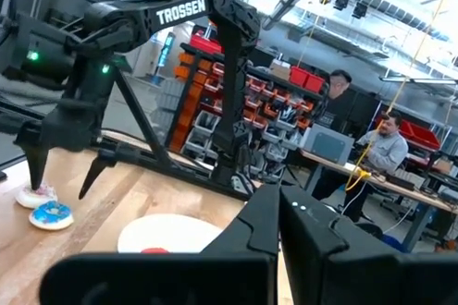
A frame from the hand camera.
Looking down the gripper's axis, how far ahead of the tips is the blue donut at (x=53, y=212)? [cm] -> The blue donut at (x=53, y=212) is 22.9 centimeters ahead.
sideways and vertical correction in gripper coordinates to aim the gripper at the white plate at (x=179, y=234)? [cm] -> The gripper should go 11.5 centimeters to the left and 23.5 centimeters down.
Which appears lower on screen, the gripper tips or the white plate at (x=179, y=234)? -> The white plate at (x=179, y=234) is lower in the frame.
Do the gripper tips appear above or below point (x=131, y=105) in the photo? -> The gripper tips appear below point (x=131, y=105) in the photo.
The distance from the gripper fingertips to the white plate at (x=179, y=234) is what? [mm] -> Around 379 millimeters to the white plate at (x=179, y=234).
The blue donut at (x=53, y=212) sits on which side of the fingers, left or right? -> Left, I think.
